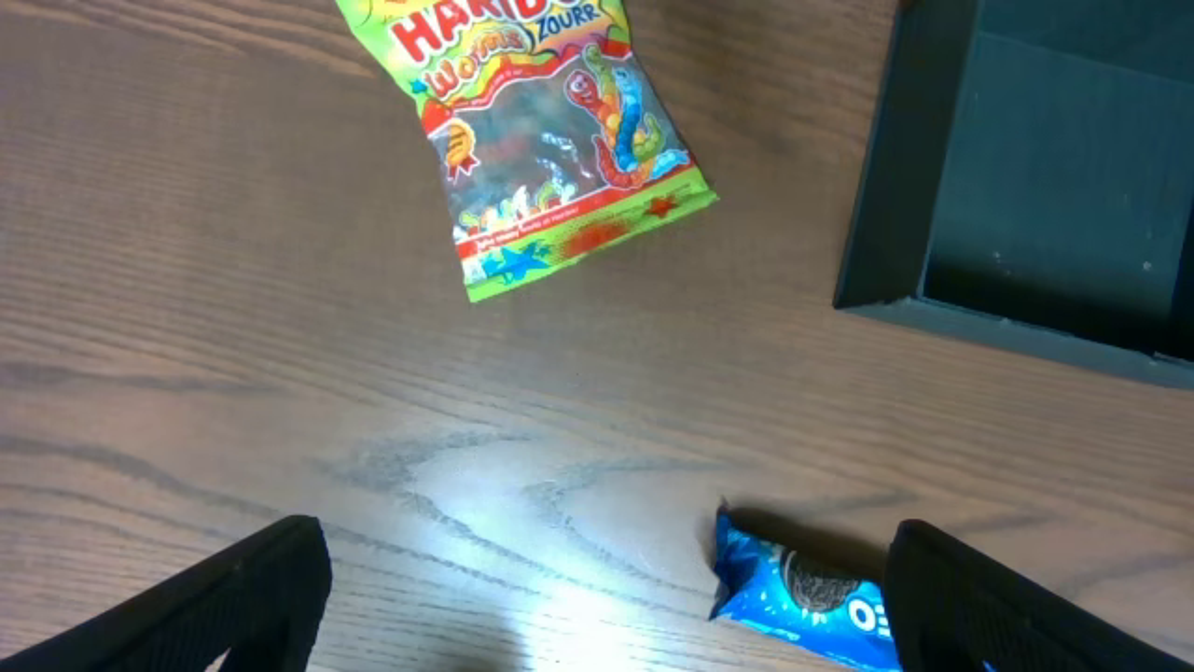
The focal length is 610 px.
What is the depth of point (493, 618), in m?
0.336
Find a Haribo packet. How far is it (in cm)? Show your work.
Location: (569, 174)
Edges: (431, 143), (631, 54)
Apparent size = sqrt((631 - 431)^2 + (143 - 54)^2) = 219 px
Actual size: about 11.6 cm
Depth = focal length * actual size / apparent size = 610 * 11.6 / 219 = 32.3 cm
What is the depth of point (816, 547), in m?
0.343
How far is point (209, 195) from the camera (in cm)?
33.2
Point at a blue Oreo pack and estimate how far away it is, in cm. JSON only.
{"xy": [806, 605], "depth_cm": 30.1}
